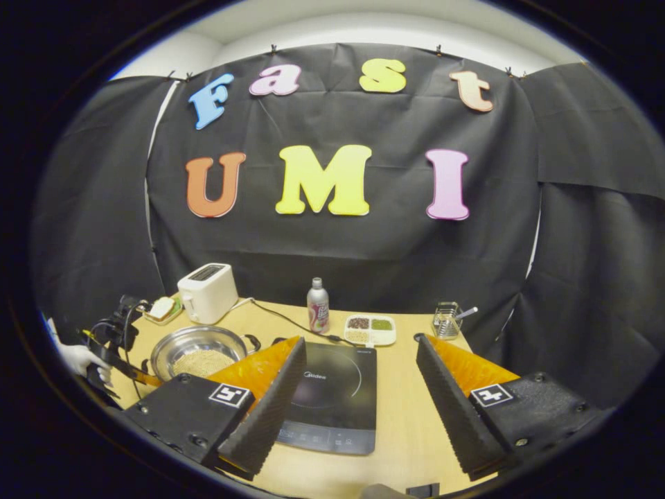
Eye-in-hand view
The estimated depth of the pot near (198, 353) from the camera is 47.7 cm.
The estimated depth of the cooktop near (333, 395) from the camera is 35.9 cm.
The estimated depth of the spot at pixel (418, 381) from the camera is 41.3 cm.
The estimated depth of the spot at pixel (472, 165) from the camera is 66.0 cm.
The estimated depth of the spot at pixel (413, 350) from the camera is 53.4 cm.
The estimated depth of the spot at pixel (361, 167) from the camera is 75.5 cm.
